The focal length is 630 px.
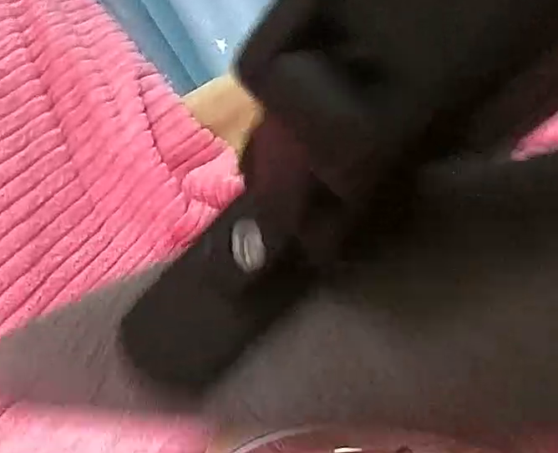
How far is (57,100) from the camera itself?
24.06 inches

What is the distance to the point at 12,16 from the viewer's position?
595 mm

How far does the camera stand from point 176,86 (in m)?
0.712

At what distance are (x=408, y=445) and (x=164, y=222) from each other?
0.547 metres

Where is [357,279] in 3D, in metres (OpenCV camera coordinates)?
(0.013, 0.009, 0.109)

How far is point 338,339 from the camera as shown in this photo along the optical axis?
10.9 cm

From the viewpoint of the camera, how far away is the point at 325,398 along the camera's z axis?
109mm

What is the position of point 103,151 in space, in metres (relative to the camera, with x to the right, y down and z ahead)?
(-0.173, -0.078, 0.620)

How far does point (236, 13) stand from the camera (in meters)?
0.682

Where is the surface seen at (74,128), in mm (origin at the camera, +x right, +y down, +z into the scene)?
(-202, -102, 614)

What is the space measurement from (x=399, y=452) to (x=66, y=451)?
31.6cm

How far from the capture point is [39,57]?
1.989 feet

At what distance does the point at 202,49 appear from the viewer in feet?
2.331

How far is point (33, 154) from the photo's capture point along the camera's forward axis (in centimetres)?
57.3
